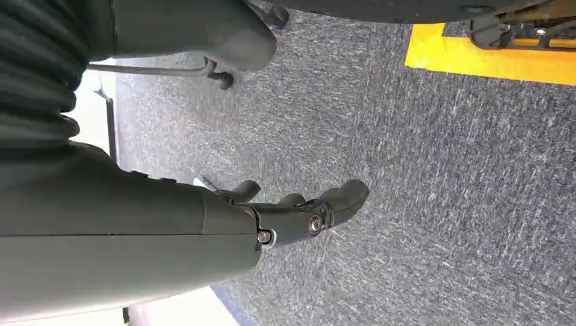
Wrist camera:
For this image, determine the depth of pixel 142,113. 1.985m
I'd like the distance from the camera to pixel 554,308. 0.588m
Which would the camera see as farther away: pixel 219,120 or pixel 412,104? pixel 219,120
distance camera pixel 371,206 0.849m
Would you say pixel 397,67 is behind pixel 373,281, depth-wise, from the camera's view? nope
Distance between pixel 373,281 and pixel 371,206 please 0.235m
